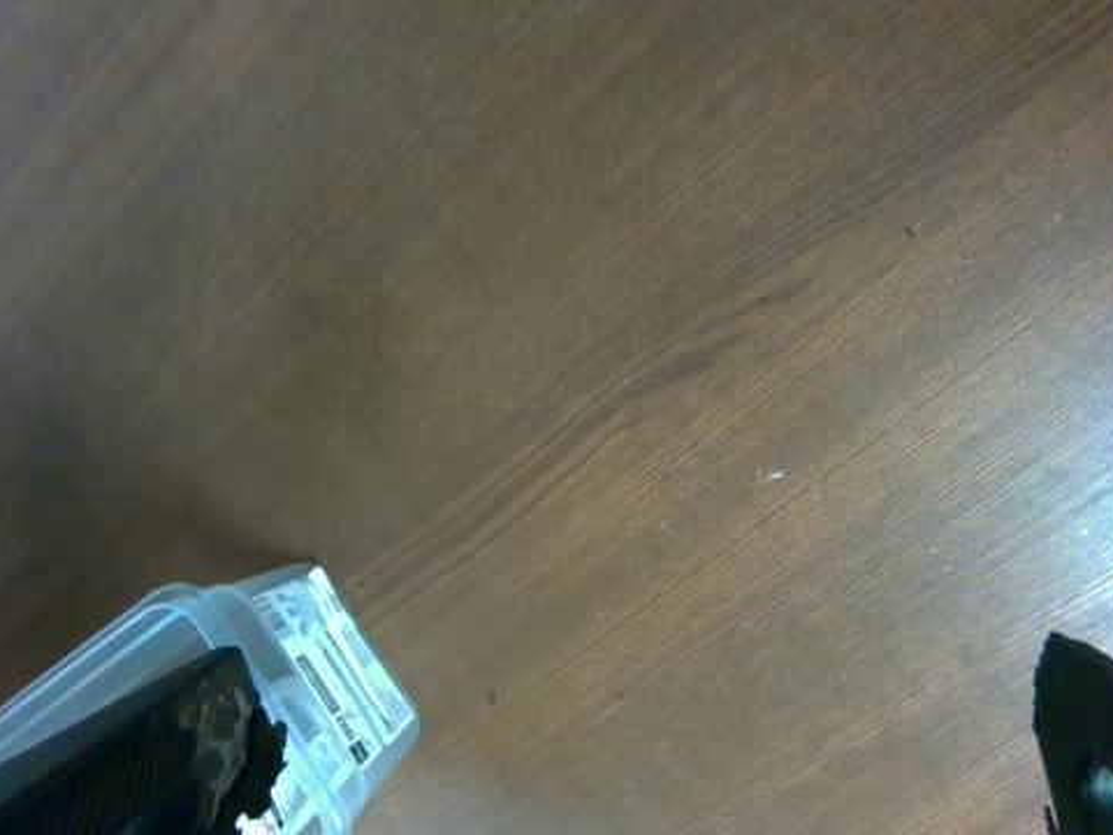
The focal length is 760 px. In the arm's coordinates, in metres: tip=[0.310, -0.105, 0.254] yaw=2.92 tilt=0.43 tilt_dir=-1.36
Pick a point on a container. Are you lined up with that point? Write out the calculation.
Container: pixel (277, 615)
Spot straight below the gripper: (727, 465)
Offset right in the image ~ -0.199 m
Offset up in the image ~ -0.066 m
Image right, in the arm's axes = (cos(yaw), sin(yaw)) = (cos(2.92), sin(2.92)) = (-0.976, 0.220)
Image up, in the arm's axes = (-sin(yaw), cos(yaw)) = (-0.220, -0.976)
Move = offset right * image right + offset up * image up = -0.199 * (-0.976, 0.220) + (-0.066) * (-0.220, -0.976) = (0.209, 0.021) m
New position = tip + move = (0.310, -0.105) + (0.209, 0.021) = (0.519, -0.084) m
Distance to move = sqrt(0.209**2 + 0.021**2) = 0.210 m
Lined up (within 0.02 m)? 0.210 >= 0.02, so no
